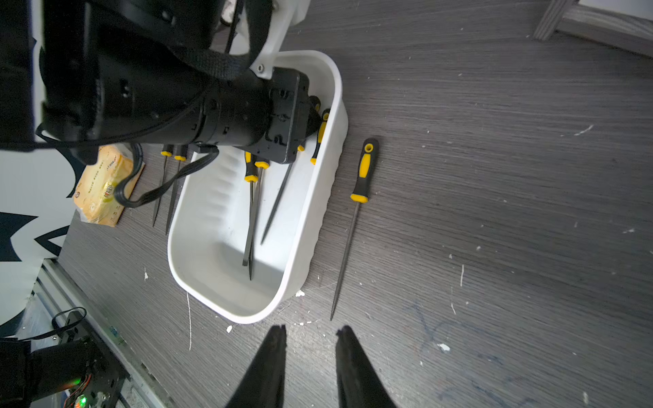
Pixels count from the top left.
### How much more forward travel do the fingers need to be level with the smooth white plastic storage box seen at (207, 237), in millimeters? Roughly is fine.
I'd say 178 mm.

### How far to the side of the end effector does the smooth white plastic storage box lie, in millimeters? Roughly is fine.
Around 136 mm left.

